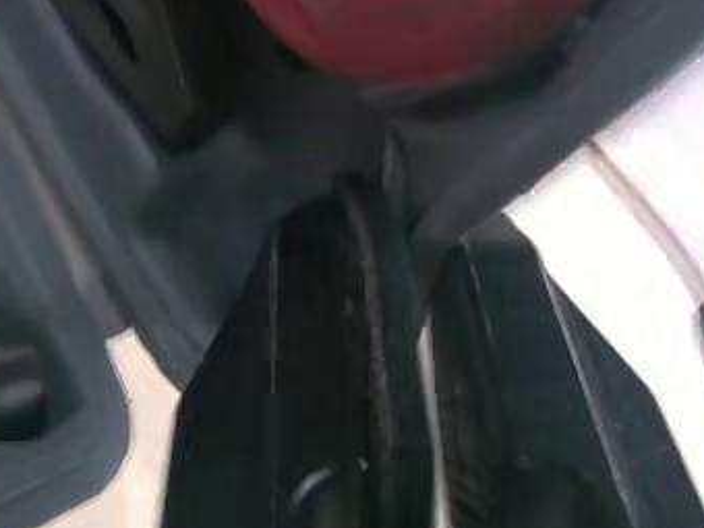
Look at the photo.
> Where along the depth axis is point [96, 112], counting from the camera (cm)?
11.2
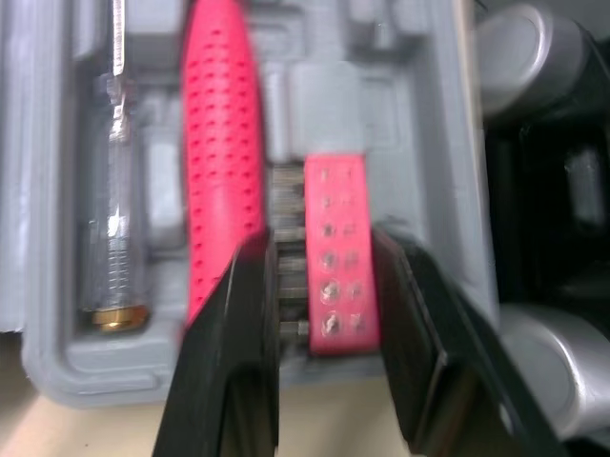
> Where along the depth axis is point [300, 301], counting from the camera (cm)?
9.3
